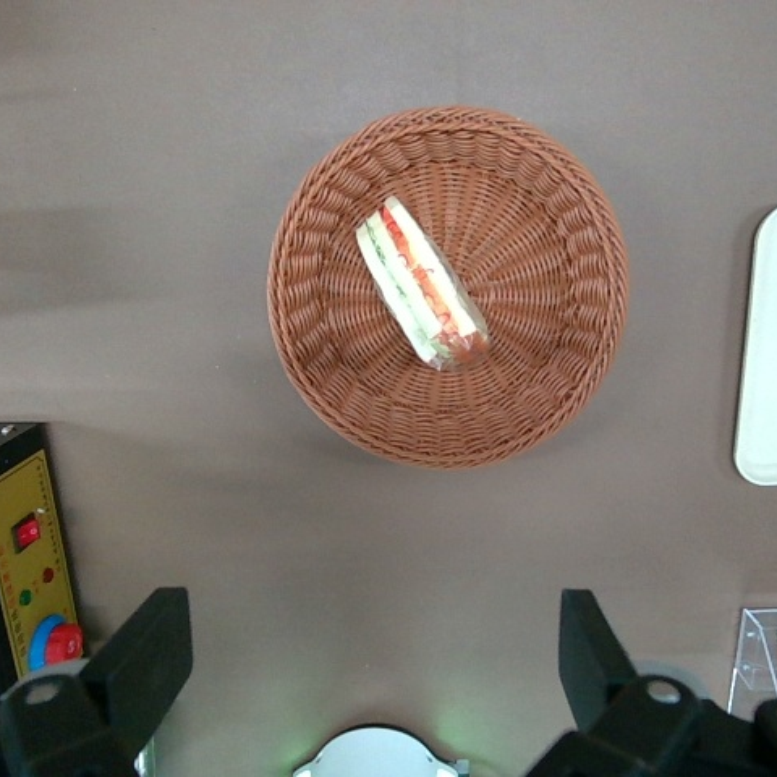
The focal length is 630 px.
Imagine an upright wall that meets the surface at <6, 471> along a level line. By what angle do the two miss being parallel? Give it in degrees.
0

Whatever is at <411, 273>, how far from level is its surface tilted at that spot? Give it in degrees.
45

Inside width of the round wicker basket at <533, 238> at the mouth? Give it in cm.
27.4

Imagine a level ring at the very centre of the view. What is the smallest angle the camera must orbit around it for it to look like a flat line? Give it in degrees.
74

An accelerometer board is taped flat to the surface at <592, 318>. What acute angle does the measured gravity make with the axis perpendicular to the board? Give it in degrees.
62

